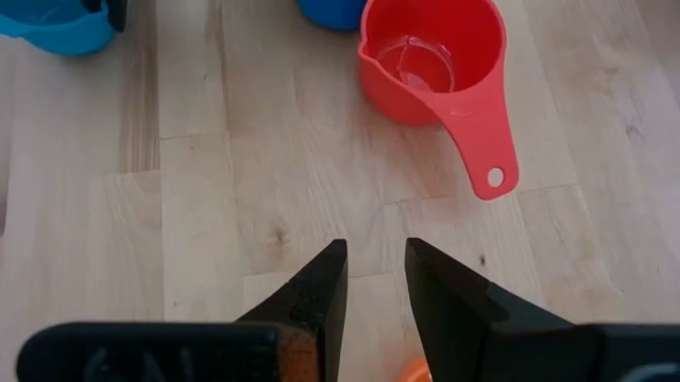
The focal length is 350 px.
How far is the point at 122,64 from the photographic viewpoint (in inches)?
9.45

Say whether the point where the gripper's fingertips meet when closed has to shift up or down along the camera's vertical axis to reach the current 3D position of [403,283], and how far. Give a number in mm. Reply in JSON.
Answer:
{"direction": "down", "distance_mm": 38}

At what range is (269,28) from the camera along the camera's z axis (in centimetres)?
25.2

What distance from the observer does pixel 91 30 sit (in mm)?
217

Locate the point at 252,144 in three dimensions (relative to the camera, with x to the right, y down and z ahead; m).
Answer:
(-0.061, -0.031, 0.230)

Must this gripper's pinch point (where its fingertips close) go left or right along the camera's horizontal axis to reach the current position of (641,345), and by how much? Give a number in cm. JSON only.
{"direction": "right", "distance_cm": 2.0}

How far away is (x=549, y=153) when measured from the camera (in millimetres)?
238

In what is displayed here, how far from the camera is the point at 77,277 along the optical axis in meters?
0.205

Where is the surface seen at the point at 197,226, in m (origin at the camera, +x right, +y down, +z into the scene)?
(-0.092, 0.022, 0.216)

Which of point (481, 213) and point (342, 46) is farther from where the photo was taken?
point (342, 46)

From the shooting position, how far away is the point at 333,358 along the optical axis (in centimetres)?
7.4

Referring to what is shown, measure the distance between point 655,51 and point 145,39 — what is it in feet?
1.257

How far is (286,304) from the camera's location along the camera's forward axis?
2.53 inches

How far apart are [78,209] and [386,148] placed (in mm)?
201

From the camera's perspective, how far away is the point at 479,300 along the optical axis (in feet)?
0.215

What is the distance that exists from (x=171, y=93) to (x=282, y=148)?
0.285ft

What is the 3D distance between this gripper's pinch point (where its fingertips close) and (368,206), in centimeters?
11.5

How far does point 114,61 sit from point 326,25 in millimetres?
152

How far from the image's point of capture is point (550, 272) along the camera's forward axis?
21.8cm

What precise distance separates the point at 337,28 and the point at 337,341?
8.90 inches

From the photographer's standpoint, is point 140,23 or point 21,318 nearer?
point 21,318

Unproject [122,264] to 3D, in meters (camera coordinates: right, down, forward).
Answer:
(-0.135, 0.045, 0.208)

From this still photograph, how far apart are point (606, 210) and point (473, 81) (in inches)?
4.98

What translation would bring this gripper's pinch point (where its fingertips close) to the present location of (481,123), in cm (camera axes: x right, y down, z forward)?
(6.5, -5.6, 7.9)

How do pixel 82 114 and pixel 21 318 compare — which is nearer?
pixel 21 318
